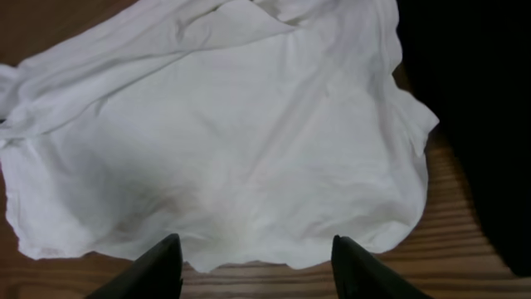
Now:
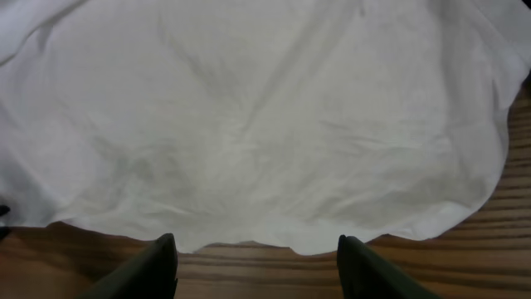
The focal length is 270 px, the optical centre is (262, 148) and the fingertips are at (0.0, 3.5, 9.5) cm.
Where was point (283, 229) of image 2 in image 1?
[280, 248]
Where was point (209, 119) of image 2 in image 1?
[222, 166]
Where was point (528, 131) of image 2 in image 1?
[440, 171]
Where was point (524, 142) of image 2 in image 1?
[439, 178]
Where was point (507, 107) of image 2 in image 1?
[421, 156]
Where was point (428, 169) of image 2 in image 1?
[379, 198]
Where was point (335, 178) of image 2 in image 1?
[316, 207]
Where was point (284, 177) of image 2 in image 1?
[279, 207]
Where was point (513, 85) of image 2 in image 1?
[420, 143]
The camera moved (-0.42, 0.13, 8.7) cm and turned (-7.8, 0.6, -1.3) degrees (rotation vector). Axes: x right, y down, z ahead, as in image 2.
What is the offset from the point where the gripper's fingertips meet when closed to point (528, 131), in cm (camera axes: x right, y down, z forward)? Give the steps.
In image 1: (440, 171)
Lens distortion: small
Without the rotation = (440, 171) rotated by (7.8, -0.6, 1.3) degrees = (435, 138)
Shift in x = 435 − 528 = -93 px
Pixels from centre = 435 − 262 = 173 px
Depth = (focal length × move right − pixels from centre × move ahead) / shift = (270 × (-0.42) − 173 × 8.7) / (-93) = (-113.4 − 1505.1) / (-93) = -1618.5 / (-93) = 17.4 cm
Right of the camera ≈ 17.3 cm
Down from the camera ≈ -1.1 cm
Offset = (right, down, depth) − fingertips = (17.3, -1.1, 17.4) − (0.0, 3.5, 9.5) = (17.3, -4.6, 7.9) cm
Between the fingers? no
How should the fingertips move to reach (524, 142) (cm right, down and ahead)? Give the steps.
In image 1: (439, 178)
Lens distortion: small
Without the rotation = (439, 178) rotated by (7.8, -0.6, 1.3) degrees = (434, 145)
Shift in x = 434 − 524 = -90 px
Pixels from centre = 434 − 262 = 172 px
Depth = (focal length × move right − pixels from centre × move ahead) / shift = (270 × (-0.42) − 172 × 8.7) / (-90) = (-113.4 − 1496.4) / (-90) = -1609.8 / (-90) = 17.9 cm
Right of the camera ≈ 17.6 cm
Down from the camera ≈ -0.4 cm
Offset = (right, down, depth) − fingertips = (17.6, -0.4, 17.9) − (0.0, 3.5, 9.5) = (17.6, -3.9, 8.4) cm
Between the fingers? no
